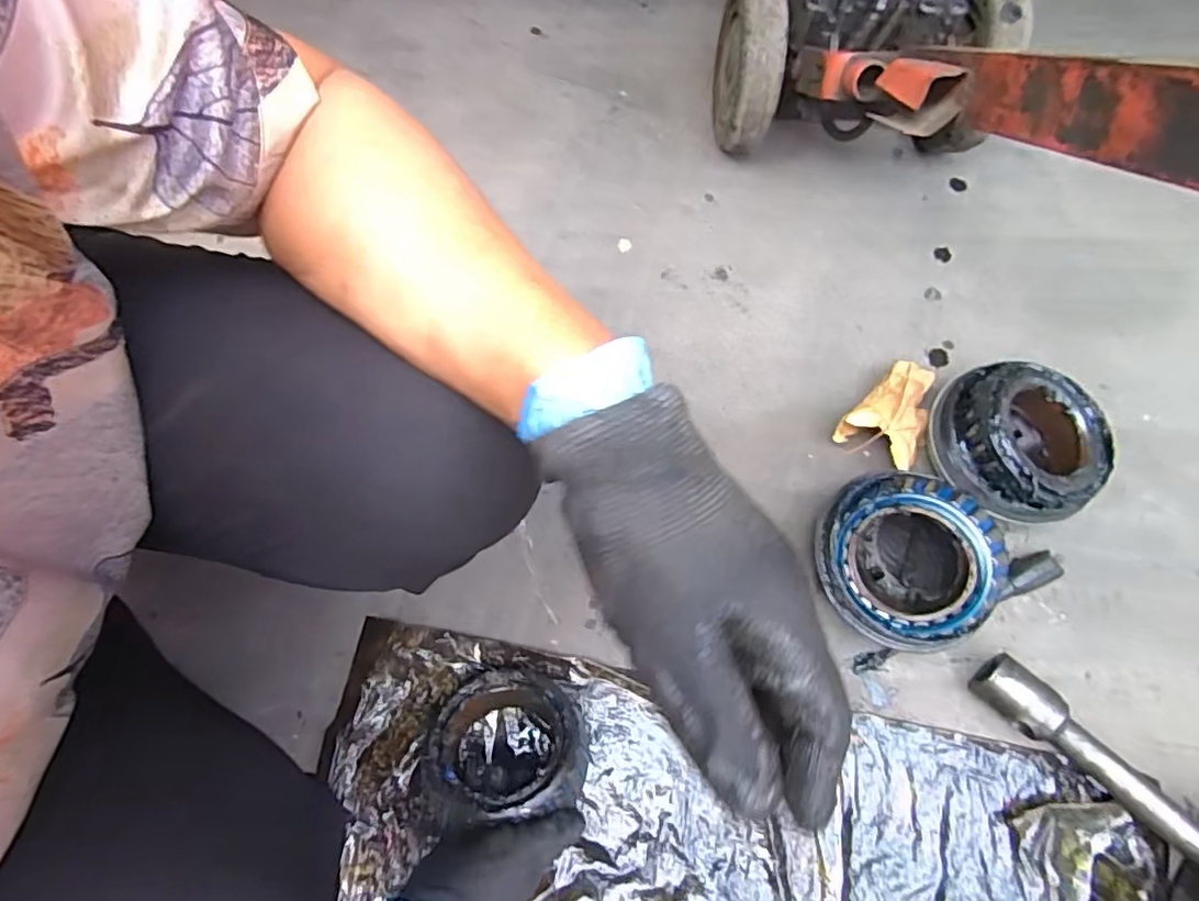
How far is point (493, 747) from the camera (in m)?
0.503
